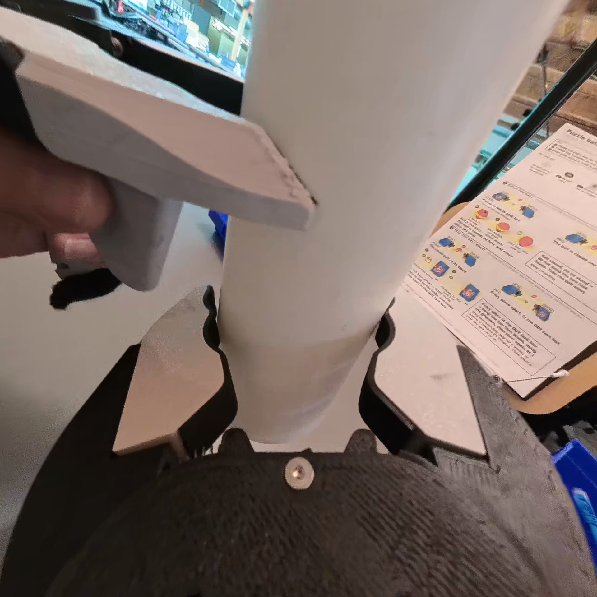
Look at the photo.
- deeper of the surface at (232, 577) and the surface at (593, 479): The surface at (593, 479)
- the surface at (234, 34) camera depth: 184 in
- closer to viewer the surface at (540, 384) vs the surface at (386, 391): The surface at (386, 391)
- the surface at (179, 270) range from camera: 15 in
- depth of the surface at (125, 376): 3 in
